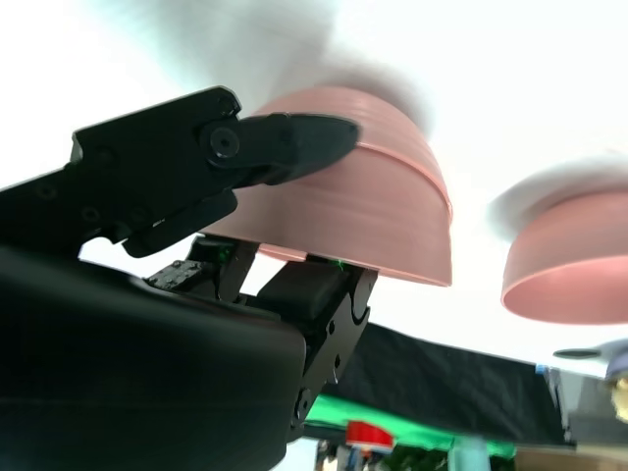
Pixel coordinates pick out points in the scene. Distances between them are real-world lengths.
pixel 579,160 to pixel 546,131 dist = 4 centimetres
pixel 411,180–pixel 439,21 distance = 7 centimetres
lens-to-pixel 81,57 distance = 19 centimetres
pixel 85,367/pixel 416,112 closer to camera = pixel 85,367
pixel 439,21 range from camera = 16 centimetres
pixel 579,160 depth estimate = 22 centimetres
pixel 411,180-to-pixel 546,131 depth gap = 6 centimetres
